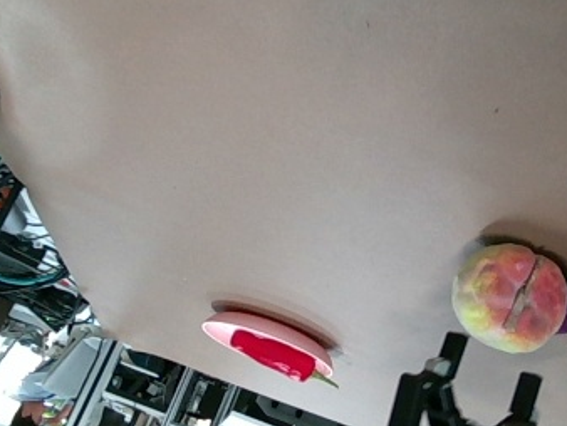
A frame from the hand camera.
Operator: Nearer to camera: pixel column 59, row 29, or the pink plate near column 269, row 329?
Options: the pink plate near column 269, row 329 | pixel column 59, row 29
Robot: pixel column 59, row 29
